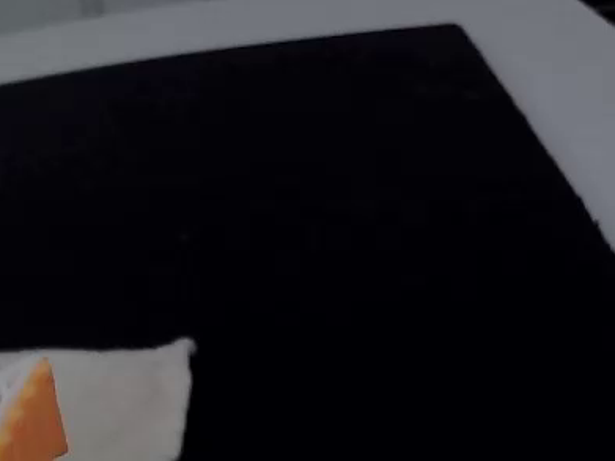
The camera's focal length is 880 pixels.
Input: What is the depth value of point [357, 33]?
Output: The depth is 84.8cm.
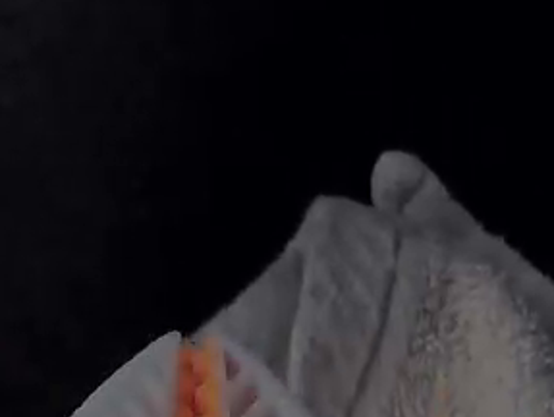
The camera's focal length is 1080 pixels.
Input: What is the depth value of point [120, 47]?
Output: The depth is 30.5cm.
